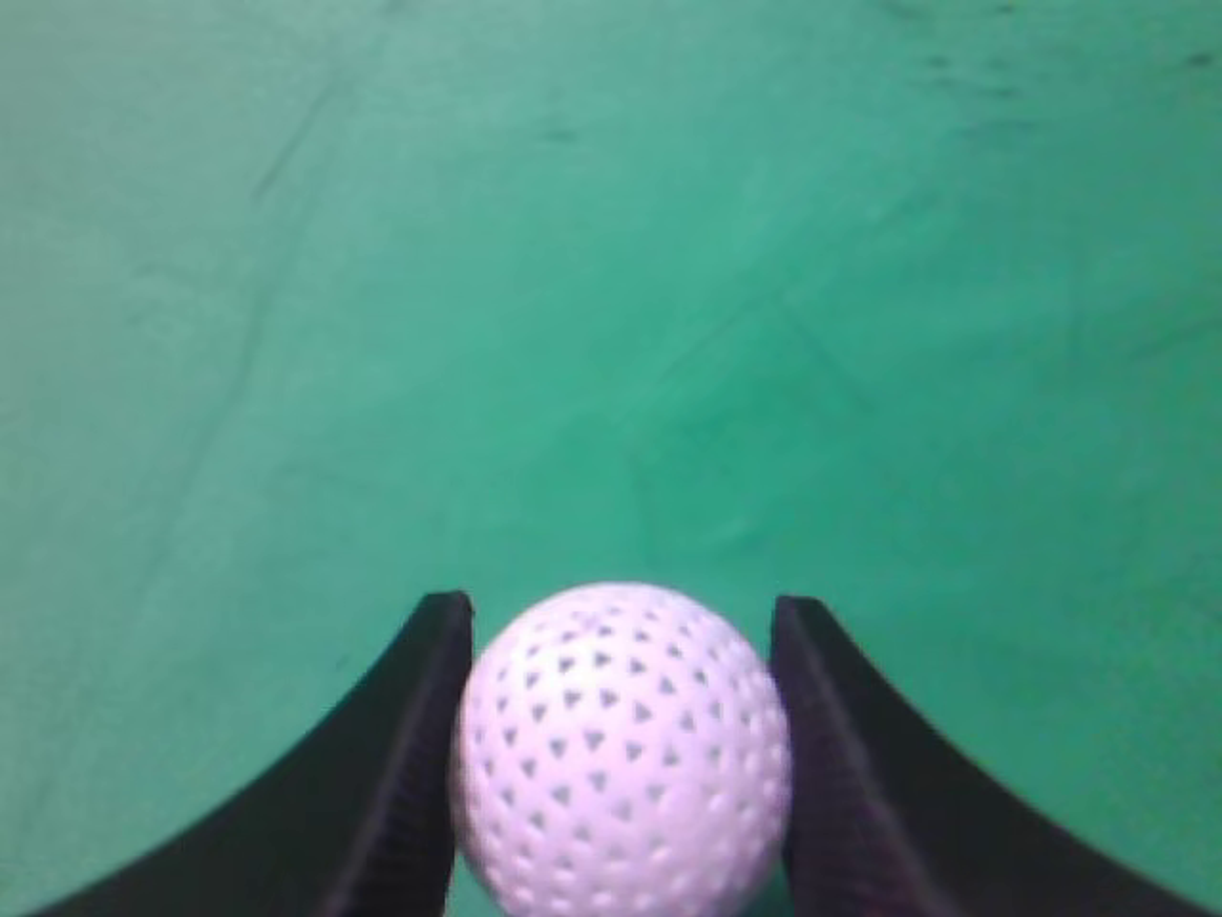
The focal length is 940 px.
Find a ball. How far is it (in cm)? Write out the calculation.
Position in the image: (621, 765)
Opposite edges: (453, 749), (789, 749)
Span in the image = 789 - 453 = 336 px
Real span: about 3.5 cm
Distance from the camera = focal length * real span / span in the image = 940 * 3.5 / 336 = 9.8 cm
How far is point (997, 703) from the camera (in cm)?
17.6
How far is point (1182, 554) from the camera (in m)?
0.177
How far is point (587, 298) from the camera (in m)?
0.183
